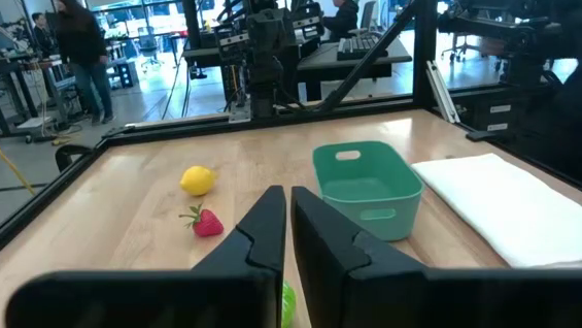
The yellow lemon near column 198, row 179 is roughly 4.5 cm across.
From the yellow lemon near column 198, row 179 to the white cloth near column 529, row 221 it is 39.1 cm.
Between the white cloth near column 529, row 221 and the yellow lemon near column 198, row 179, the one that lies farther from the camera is the yellow lemon.
